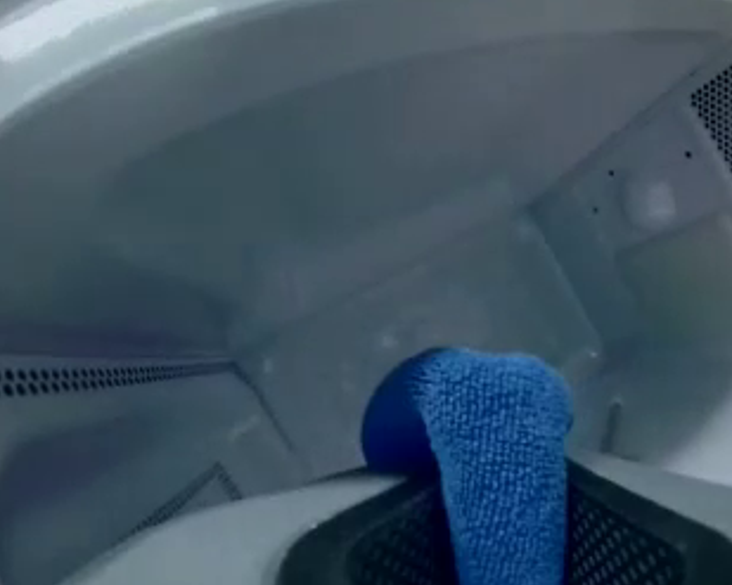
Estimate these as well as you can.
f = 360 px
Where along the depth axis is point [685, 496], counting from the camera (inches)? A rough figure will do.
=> 2 in, roughly.
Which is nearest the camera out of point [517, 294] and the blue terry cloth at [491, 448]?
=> The closer one is the blue terry cloth at [491, 448].
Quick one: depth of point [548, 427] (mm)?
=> About 64 mm from the camera.
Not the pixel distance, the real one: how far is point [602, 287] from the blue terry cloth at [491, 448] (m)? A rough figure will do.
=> Approximately 0.26 m.
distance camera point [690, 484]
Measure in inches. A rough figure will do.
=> It's about 2 in away.
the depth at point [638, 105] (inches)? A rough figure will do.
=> Its depth is about 6 in.
